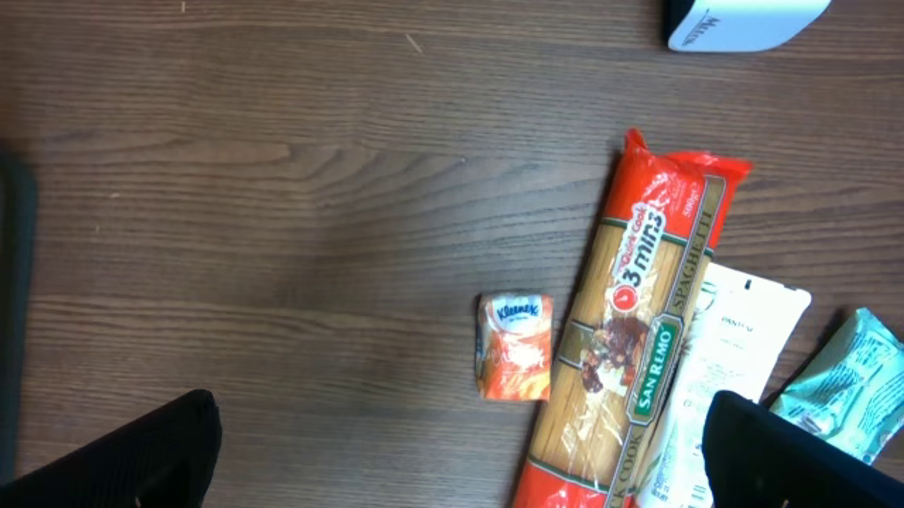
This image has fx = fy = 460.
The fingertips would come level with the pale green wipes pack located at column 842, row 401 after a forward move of eighteen centimetres.
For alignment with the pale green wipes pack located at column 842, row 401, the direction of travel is right.
